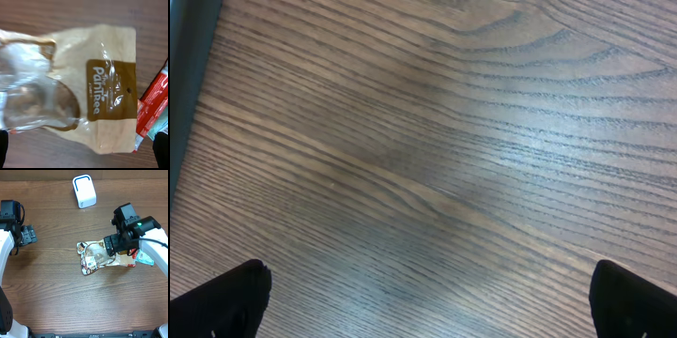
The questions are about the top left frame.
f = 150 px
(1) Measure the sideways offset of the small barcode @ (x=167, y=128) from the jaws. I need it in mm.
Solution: It's 109 mm to the right.
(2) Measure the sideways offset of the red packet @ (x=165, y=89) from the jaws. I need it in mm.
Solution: It's 104 mm to the right.
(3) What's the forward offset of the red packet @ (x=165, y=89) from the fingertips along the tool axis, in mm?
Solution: Estimated 98 mm.
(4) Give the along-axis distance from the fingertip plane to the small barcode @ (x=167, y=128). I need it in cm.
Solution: About 8.0 cm, forward only.
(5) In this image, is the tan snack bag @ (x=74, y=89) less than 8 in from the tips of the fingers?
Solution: yes
